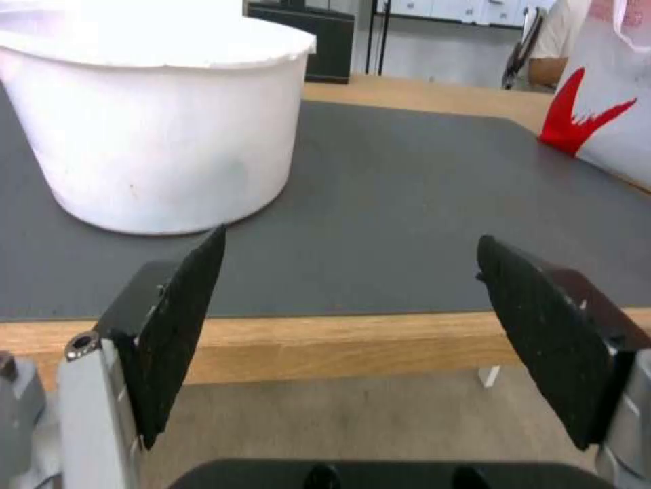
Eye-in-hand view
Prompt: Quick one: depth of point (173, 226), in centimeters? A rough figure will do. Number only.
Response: 22

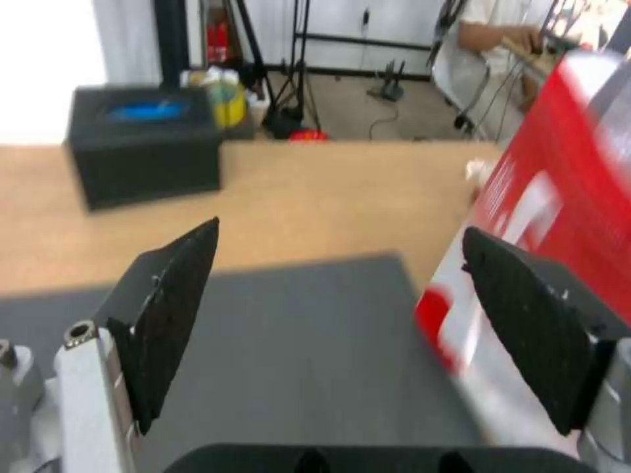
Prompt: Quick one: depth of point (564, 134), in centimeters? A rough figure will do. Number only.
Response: 23

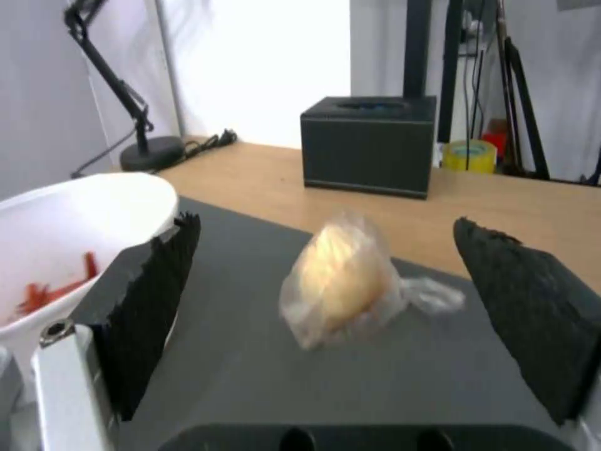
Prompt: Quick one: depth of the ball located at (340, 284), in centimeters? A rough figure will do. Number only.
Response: 26

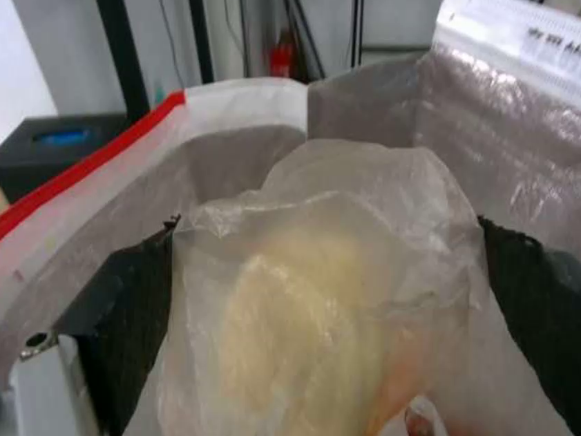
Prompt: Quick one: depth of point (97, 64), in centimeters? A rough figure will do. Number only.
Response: 83

